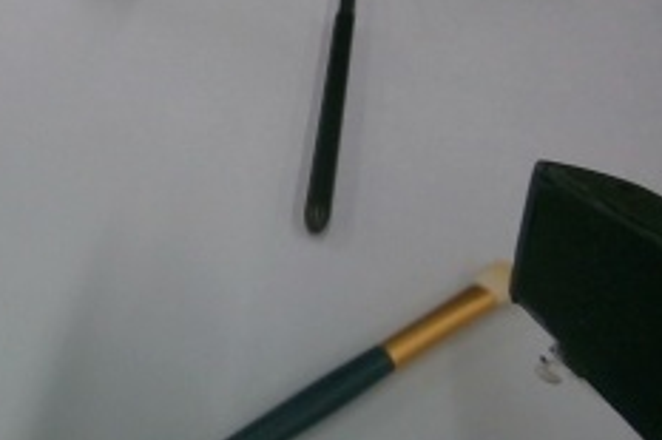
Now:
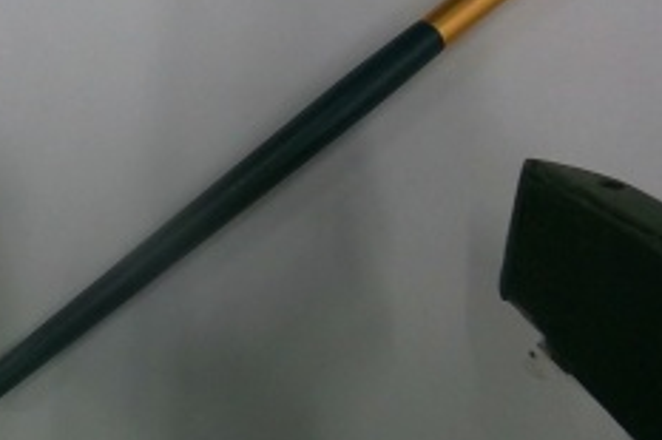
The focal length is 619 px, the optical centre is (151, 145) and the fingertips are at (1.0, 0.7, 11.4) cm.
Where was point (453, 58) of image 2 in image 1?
[403, 381]
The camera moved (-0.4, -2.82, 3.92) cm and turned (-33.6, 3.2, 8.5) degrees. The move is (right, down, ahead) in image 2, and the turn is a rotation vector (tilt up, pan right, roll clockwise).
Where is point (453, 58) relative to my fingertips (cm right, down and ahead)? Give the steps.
Same point in image 1: (403, 381)
Lens distortion: small
With the camera's turn undone = (403, 381) rotated by (33.6, -3.2, -8.5) degrees = (361, -30)
Disparity in x = 361 - 453 = -92 px
Pixels from centre = 361 - 151 = 210 px
Depth = (focal length * move right - pixels from centre * move ahead) / disparity = (619 * (-0.4) - 210 * 3.92) / (-92) = (-247.6 - 823.2) / (-92) = -1070.8 / (-92) = 11.6 cm
Right of the camera = (x - centre x) * depth / focal length = (453 - 151) * 11.6 / 619 = 5.7 cm
Down from the camera = (y - centre y) * depth / focal length = (58 - 145) * 11.6 / 619 = -1.6 cm
Offset = (right, down, depth) - fingertips = (5.7, -1.6, 11.6) - (1.0, 0.7, 11.4) = (4.7, -2.3, 0.2) cm
Between the fingers? no
